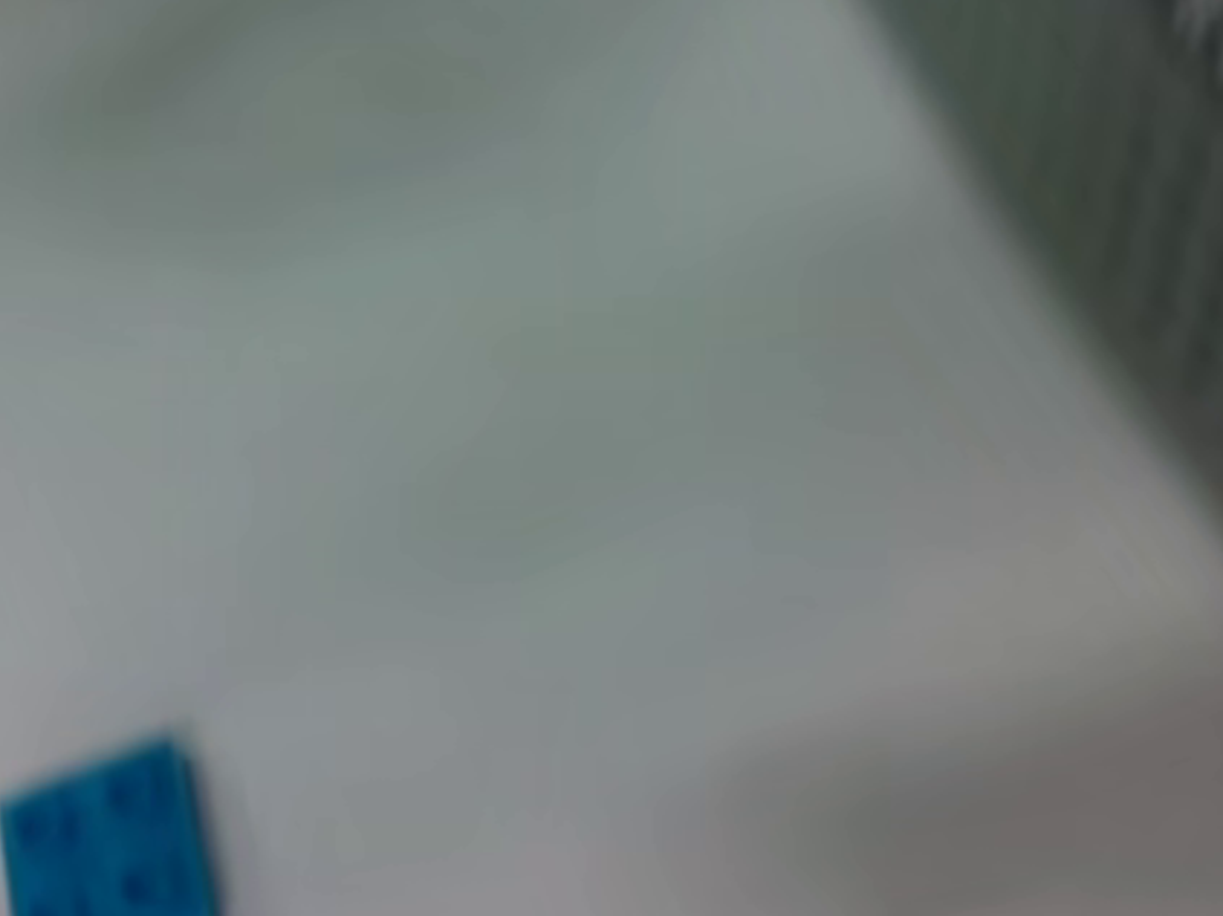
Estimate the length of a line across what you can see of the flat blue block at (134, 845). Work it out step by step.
Real size: about 3.5 cm
Opposite edges: (5, 861), (209, 836)
Apparent size = sqrt((209 - 5)^2 + (861 - 836)^2) = 206 px
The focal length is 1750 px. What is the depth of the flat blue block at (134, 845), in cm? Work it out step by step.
Depth = focal length * real size / apparent size = 1750 * 3.5 / 206 = 29.7 cm
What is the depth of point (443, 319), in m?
0.34
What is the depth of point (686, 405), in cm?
31.1
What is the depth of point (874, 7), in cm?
32.7
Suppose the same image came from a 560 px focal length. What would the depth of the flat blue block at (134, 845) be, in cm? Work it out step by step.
Depth = focal length * real size / apparent size = 560 * 3.5 / 206 = 9.5 cm
